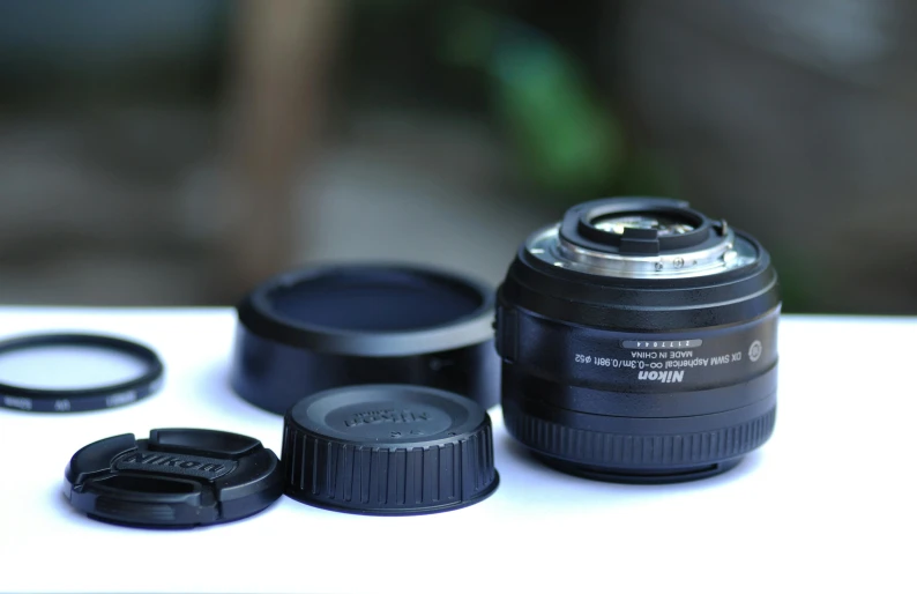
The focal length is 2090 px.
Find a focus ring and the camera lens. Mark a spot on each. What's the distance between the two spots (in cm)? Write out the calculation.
Focus ring: at (638, 444), depth: about 53.1 cm
Camera lens: at (640, 343), depth: about 52.4 cm
Offset in the image plane: about 2.6 cm
Depth offset = 53.1 - 52.4 = 0.7 cm
Straight-line distance = sqrt(offset in the image plane^2 + depth offset^2) = sqrt(2.6^2 + 0.7^2) = 2.7 cm
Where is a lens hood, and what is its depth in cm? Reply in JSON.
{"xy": [364, 334], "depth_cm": 58.3}
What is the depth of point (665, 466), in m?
0.54
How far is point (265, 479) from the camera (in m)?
0.52
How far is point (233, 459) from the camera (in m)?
0.53
